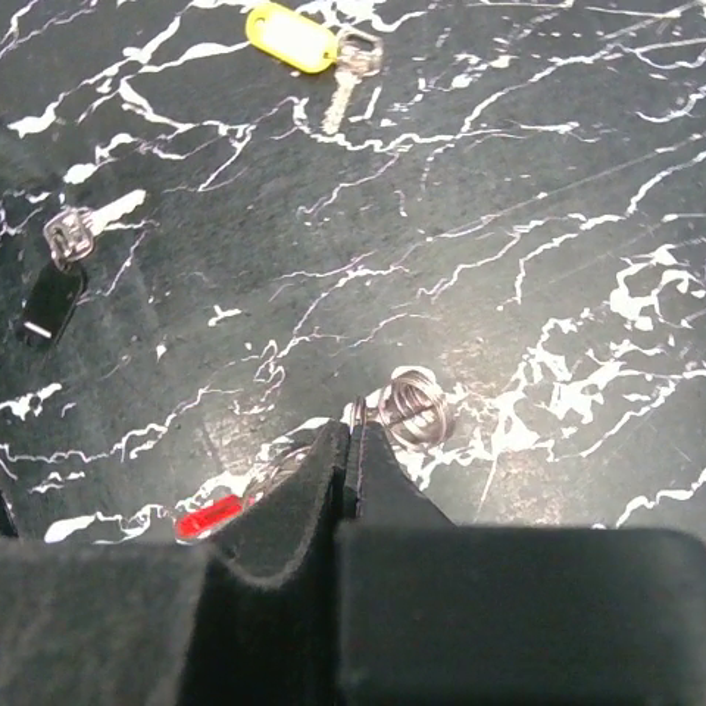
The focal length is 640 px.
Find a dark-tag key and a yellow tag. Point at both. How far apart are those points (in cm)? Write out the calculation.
Dark-tag key: at (56, 290), depth ≈ 30.9 cm
Yellow tag: at (299, 52), depth ≈ 30.8 cm
Gap in the image plane ≈ 16.5 cm
Depth gap = 30.9 − 30.8 = 0.1 cm
Total distance = √(gap in the image plane² + depth gap²) = √(16.5² + 0.1²) = 16.5 cm
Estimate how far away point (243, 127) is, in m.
0.313
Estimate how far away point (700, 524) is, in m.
0.302
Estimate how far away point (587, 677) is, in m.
0.029
